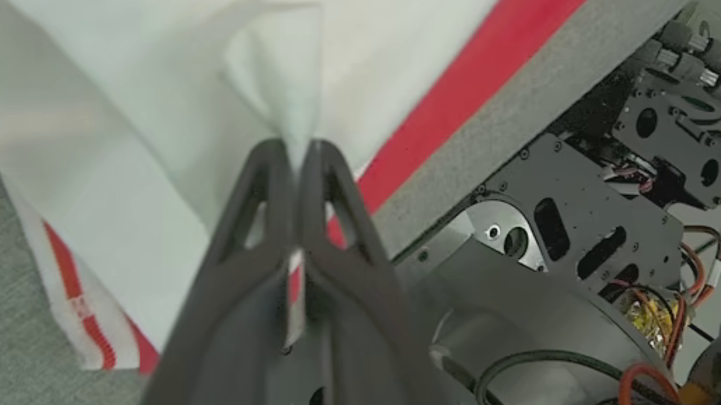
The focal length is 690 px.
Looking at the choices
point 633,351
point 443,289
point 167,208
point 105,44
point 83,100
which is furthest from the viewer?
point 443,289

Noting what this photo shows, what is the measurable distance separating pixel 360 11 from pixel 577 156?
50.4 centimetres

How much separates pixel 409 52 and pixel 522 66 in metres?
0.114

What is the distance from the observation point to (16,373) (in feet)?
0.560

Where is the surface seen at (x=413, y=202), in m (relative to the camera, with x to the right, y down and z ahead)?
(0.018, -0.001, 0.236)

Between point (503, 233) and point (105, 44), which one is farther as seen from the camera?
point (503, 233)

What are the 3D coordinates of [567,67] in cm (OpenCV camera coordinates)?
(7.4, -4.9, 25.4)

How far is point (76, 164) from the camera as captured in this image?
15.1cm

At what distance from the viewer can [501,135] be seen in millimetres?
248

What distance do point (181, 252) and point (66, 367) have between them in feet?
0.145

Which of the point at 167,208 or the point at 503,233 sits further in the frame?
the point at 503,233

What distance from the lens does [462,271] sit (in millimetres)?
508

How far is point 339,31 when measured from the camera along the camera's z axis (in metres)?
0.115

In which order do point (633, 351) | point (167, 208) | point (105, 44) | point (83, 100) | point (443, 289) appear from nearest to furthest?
point (105, 44)
point (83, 100)
point (167, 208)
point (633, 351)
point (443, 289)

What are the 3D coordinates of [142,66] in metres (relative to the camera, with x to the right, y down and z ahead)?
(-0.038, -0.024, 0.114)

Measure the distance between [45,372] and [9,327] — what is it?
0.018 m

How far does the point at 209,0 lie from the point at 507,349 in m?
0.357

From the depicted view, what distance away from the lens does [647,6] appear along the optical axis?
266mm

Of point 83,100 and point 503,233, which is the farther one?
point 503,233

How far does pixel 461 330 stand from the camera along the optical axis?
0.467 metres

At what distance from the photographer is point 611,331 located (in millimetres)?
423

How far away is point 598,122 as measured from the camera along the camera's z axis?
58.0 centimetres

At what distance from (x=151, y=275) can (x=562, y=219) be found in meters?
0.472
